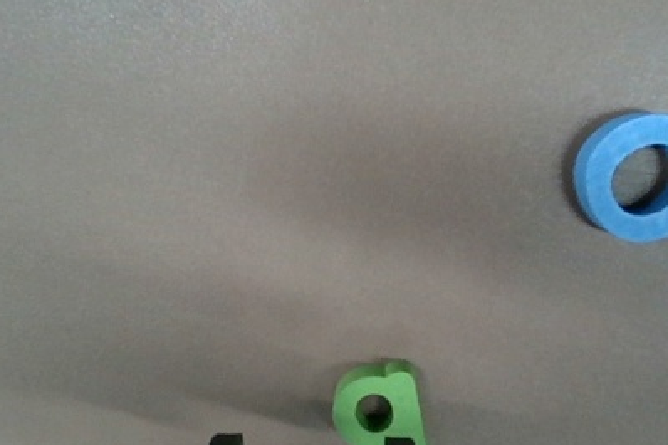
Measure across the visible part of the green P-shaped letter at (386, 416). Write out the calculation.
True size ~ 2.4 cm
Endpoints: (335, 425), (420, 411)
Size in pixels = sqrt((420 - 335)**2 + (425 - 411)**2) = 86 px
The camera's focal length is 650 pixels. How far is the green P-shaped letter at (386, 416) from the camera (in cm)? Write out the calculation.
Depth = focal length * true size / size in pixels = 650 * 2.4 / 86 = 18.1 cm
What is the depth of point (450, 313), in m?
0.181
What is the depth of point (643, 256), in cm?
17.7
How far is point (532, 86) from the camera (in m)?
0.164
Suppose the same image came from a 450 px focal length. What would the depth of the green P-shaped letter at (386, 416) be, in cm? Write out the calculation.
Depth = focal length * true size / size in pixels = 450 * 2.4 / 86 = 12.6 cm
